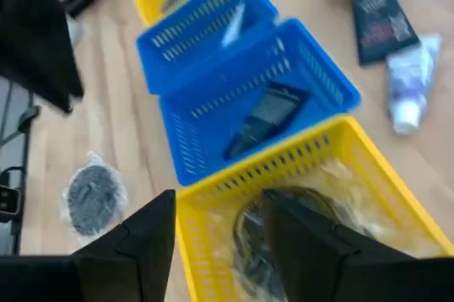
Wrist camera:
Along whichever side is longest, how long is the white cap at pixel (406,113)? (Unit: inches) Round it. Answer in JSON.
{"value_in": 1}
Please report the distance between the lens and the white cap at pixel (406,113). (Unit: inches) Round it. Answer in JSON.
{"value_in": 8}
